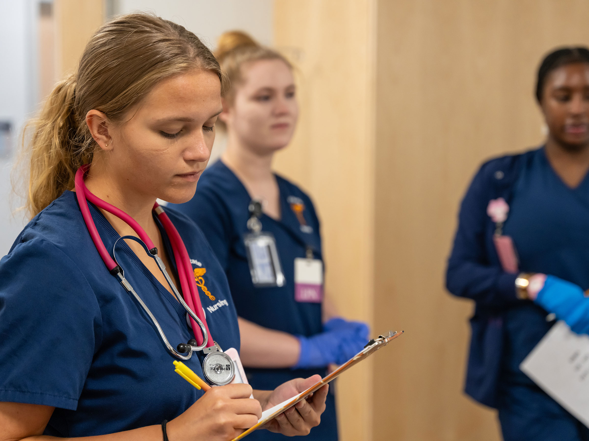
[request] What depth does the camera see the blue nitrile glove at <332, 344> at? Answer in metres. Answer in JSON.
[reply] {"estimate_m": 1.75}
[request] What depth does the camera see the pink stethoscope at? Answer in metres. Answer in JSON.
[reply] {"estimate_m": 1.23}
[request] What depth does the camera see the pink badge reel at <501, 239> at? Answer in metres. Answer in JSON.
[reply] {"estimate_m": 1.86}
